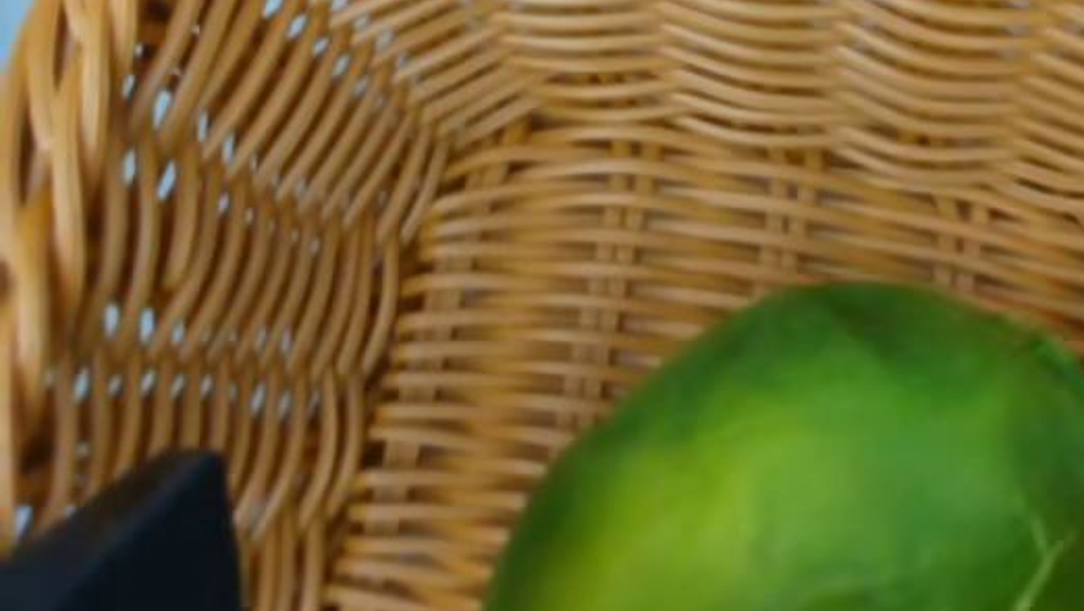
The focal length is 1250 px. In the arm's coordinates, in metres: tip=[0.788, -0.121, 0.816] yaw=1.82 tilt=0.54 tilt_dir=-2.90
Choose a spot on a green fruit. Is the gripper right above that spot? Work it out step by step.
Green fruit: pixel (831, 489)
Spot straight below the gripper: (708, 499)
Error right in the image ≈ 0.013 m
Error up in the image ≈ 0.001 m
Image right, in the arm's axes = (cos(yaw), sin(yaw)) = (cos(1.82), sin(1.82)) = (-0.247, 0.969)
Image up, in the arm's axes = (-sin(yaw), cos(yaw)) = (-0.969, -0.247)
Move = error right × image right + error up × image up = 0.013 × (-0.247, 0.969) + 0.001 × (-0.969, -0.247) = (-0.004, 0.012) m
Goal = tip + move = (0.788, -0.121) + (-0.004, 0.012) = (0.784, -0.109) m
Distance to move = √((-0.004)² + 0.012²) = 0.013 m
Lined up (within 0.02 m)? 0.013 < 0.02, so yes
